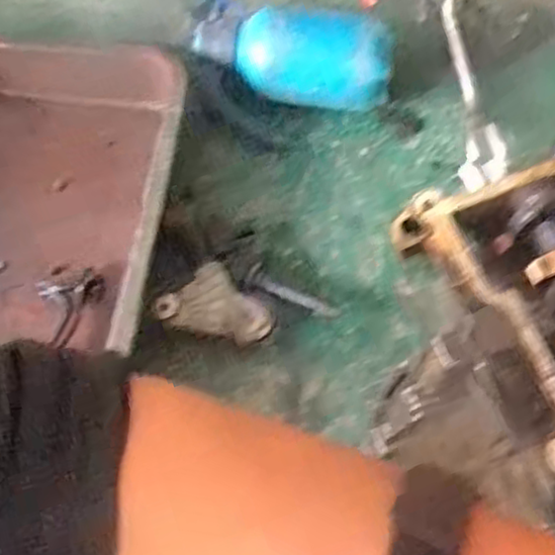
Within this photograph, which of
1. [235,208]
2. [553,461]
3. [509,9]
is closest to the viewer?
[553,461]

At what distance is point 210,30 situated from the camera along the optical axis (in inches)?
40.33

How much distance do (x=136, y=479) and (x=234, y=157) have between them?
33.41 inches

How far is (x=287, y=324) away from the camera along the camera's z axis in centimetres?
88.4

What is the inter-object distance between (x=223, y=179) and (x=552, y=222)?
72.4 centimetres

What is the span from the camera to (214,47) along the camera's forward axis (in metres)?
1.00

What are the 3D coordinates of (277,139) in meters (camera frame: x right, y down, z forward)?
(0.000, -0.203, 1.047)

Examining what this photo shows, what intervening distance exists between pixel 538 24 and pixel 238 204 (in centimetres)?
57.7

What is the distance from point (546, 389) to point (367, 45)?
0.75 meters

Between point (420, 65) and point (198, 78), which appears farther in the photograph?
point (420, 65)

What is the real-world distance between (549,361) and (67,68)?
862 millimetres

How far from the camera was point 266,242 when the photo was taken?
94.7 centimetres

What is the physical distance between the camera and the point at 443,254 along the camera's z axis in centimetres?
35.3

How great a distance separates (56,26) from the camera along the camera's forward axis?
1.16 m

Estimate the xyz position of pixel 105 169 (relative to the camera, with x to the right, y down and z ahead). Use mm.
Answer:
(-247, -156, 1034)

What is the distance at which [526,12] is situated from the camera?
3.656ft

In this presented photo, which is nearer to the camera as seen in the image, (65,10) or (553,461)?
(553,461)

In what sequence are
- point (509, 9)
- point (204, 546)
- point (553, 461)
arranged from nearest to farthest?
point (204, 546) → point (553, 461) → point (509, 9)

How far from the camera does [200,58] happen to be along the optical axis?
3.306ft

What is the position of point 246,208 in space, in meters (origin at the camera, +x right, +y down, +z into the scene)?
(-0.043, -0.094, 0.977)

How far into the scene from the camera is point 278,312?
88.1 centimetres

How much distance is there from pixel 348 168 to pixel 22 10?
0.60 metres

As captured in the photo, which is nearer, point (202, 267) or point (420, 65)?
point (202, 267)
